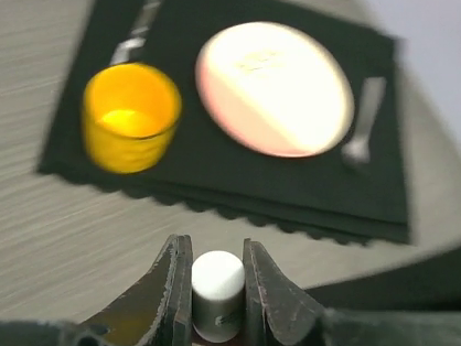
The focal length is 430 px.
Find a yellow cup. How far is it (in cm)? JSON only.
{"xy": [132, 100], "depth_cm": 47.3}
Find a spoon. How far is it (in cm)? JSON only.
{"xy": [355, 150], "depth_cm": 58.1}
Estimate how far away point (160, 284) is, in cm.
10.1
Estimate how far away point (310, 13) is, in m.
0.657
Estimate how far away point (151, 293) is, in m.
0.095
